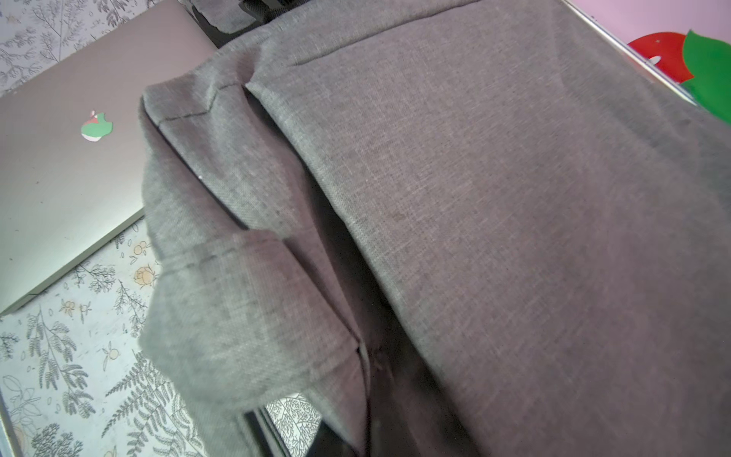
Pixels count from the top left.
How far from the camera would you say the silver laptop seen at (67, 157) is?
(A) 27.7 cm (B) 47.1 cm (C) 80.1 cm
(A)
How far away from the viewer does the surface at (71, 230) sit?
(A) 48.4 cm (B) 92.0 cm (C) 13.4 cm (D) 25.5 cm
(D)
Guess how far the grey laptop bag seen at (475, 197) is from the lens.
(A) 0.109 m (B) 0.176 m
(A)
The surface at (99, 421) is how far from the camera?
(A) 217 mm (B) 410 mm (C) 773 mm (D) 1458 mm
(A)
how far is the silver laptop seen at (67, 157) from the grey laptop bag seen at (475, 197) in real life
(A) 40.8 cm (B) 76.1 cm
(A)
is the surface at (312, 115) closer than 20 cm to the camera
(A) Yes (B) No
(A)
